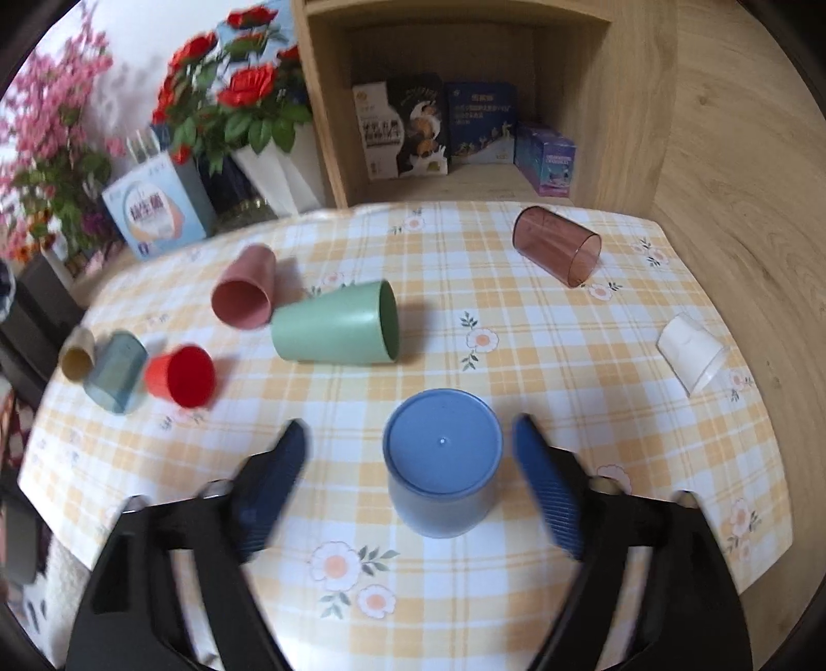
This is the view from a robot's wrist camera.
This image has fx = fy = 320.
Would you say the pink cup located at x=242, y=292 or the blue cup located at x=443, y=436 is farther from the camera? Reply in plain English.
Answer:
Between the pink cup located at x=242, y=292 and the blue cup located at x=443, y=436, the one lying at greater depth is the pink cup.
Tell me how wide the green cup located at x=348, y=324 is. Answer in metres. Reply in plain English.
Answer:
The physical width of the green cup located at x=348, y=324 comes out to 0.060 metres.
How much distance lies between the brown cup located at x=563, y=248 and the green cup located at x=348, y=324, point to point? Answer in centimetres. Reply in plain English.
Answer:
The Euclidean distance from the brown cup located at x=563, y=248 to the green cup located at x=348, y=324 measures 23.2 centimetres.
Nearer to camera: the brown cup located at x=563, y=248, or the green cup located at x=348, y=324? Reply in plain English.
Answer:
Of the brown cup located at x=563, y=248 and the green cup located at x=348, y=324, the one in front from the camera's view is the green cup.
